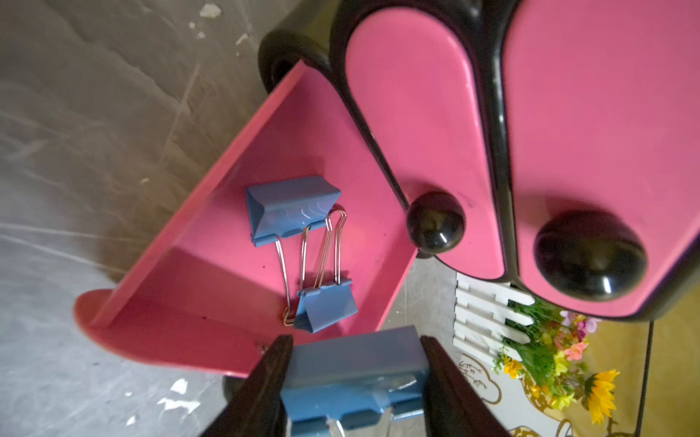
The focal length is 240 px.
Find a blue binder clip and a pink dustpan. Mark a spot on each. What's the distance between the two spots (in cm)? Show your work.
Blue binder clip: pixel (290, 205), depth ~ 13.3 cm
Pink dustpan: pixel (193, 310), depth ~ 12.9 cm
Offset across the image ~ 7.3 cm
Depth offset = 13.3 - 12.9 = 0.4 cm
Total distance = sqrt(offset across the image**2 + depth offset**2) = sqrt(7.3**2 + 0.4**2) = 7.3 cm
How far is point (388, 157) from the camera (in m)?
0.128
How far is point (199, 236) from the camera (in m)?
0.124
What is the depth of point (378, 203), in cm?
21.9
